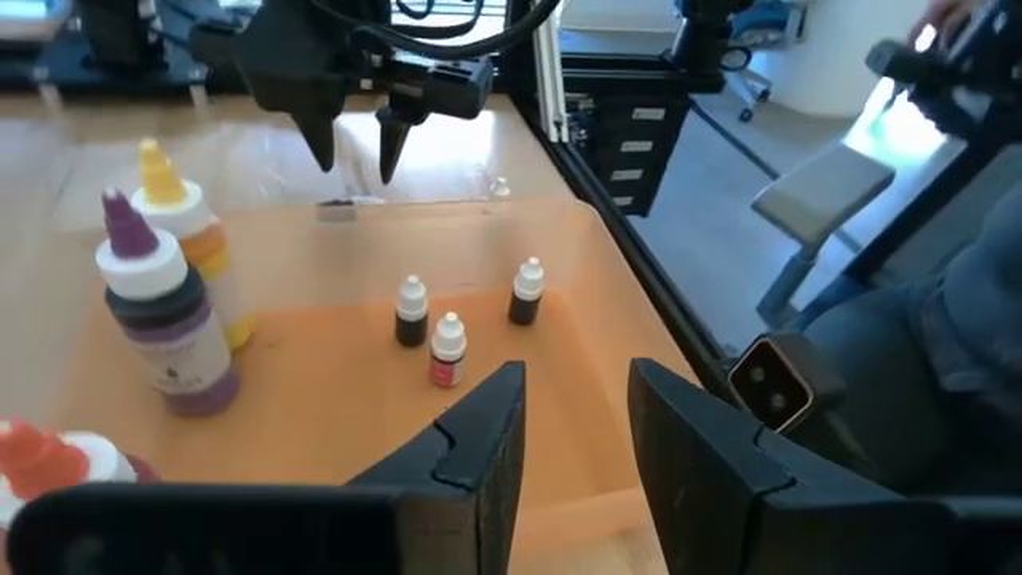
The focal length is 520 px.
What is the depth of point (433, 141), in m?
0.483
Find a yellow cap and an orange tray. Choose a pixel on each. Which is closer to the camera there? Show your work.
Yellow cap: pixel (162, 181), depth ~ 21.2 cm
Orange tray: pixel (339, 398), depth ~ 27.5 cm
Comparison: 21.2 < 27.5
Closer to the camera: yellow cap
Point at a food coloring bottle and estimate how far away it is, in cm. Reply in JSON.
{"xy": [157, 304], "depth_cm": 20.0}
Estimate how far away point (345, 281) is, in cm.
31.8
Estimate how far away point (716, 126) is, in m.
2.571
